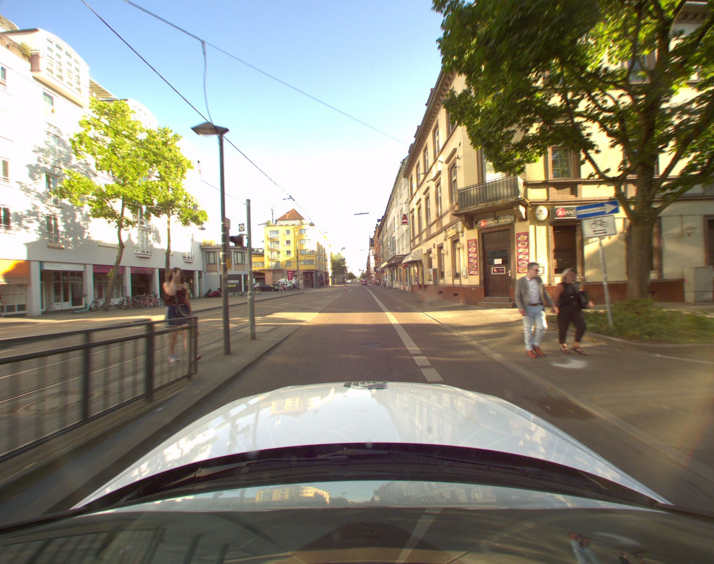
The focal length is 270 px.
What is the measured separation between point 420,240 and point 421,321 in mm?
14278

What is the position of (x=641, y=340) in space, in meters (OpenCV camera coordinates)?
(5.53, 1.17, 5.28)

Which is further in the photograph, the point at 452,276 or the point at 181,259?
the point at 181,259

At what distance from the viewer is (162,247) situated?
27932 mm

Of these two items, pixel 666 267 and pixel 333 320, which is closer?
pixel 333 320

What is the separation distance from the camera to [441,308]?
40.9 feet

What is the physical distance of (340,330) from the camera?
8.01 meters

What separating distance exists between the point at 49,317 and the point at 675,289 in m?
33.4

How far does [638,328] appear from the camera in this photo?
5.79 m

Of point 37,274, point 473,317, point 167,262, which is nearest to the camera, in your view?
point 473,317

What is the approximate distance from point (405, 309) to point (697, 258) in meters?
11.9

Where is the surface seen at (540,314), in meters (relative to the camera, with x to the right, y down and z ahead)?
(3.31, 0.62, 4.96)

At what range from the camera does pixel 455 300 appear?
46.5 feet

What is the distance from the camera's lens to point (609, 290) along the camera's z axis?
1070cm

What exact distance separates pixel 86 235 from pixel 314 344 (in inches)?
957

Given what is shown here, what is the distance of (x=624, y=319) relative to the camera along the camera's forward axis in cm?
620

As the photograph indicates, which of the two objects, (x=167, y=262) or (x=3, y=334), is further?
(x=167, y=262)

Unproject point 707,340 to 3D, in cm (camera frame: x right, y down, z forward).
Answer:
(637, 109, 492)

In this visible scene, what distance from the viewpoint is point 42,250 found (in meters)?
17.3

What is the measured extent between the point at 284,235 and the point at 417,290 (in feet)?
181

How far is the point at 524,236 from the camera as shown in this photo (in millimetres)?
10929

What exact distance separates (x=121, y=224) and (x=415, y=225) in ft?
73.4

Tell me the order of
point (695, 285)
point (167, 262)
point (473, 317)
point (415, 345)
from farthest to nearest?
point (167, 262) → point (695, 285) → point (473, 317) → point (415, 345)
